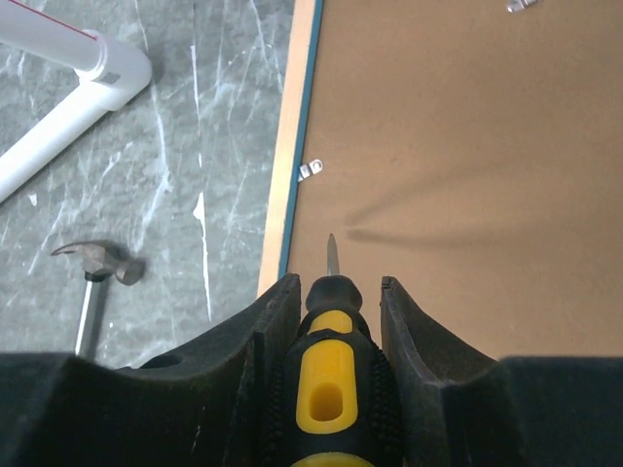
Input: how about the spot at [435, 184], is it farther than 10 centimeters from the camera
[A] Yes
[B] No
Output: A
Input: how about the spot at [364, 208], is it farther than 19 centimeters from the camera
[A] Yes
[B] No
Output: A
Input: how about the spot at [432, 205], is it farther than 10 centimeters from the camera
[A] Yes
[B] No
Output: A
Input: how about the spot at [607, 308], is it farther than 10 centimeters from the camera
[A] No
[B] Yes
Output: B
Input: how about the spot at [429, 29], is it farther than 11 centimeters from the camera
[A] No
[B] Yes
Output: B
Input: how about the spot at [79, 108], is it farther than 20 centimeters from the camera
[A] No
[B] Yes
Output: B
